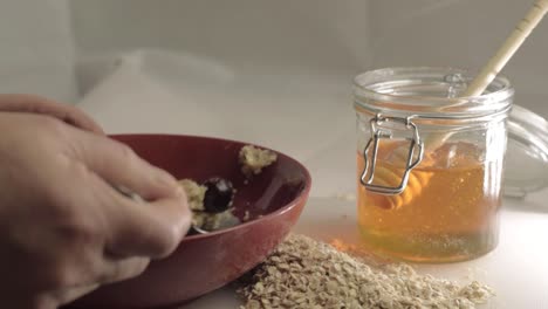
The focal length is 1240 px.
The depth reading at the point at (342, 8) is 105.9cm.
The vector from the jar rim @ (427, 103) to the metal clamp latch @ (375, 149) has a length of 4.2cm.
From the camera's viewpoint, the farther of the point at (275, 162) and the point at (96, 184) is the point at (275, 162).
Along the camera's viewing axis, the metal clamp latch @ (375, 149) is 75.6cm out.
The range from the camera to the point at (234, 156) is 79.5cm.
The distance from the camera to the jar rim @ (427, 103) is 74.6cm.
